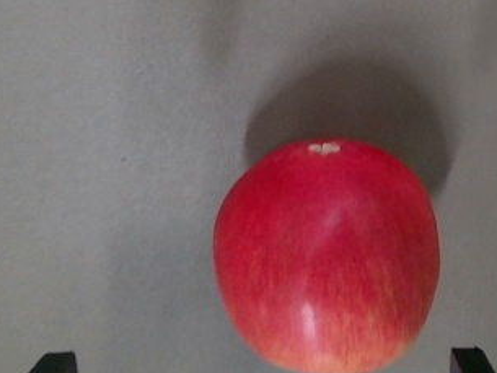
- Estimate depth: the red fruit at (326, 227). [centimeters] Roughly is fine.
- 18 cm
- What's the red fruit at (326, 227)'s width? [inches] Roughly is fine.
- 3 in
